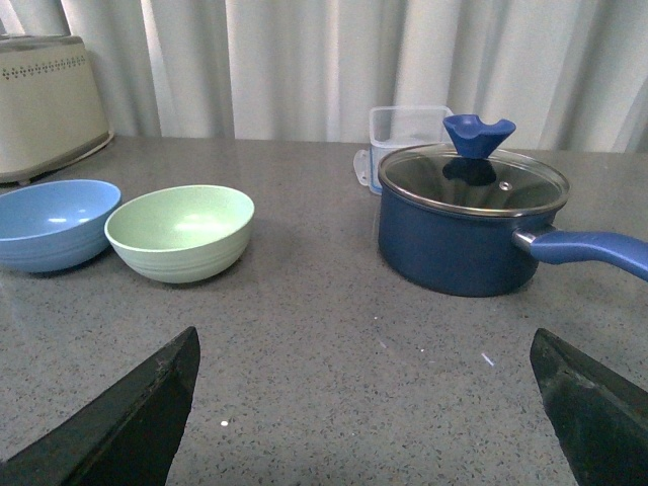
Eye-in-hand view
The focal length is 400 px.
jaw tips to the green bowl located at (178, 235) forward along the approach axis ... 31 centimeters
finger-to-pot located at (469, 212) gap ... 25 centimeters
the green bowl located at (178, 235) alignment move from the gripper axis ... left 17 centimeters / down 14 centimeters
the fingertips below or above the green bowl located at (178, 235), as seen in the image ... below
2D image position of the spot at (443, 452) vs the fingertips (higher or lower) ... lower
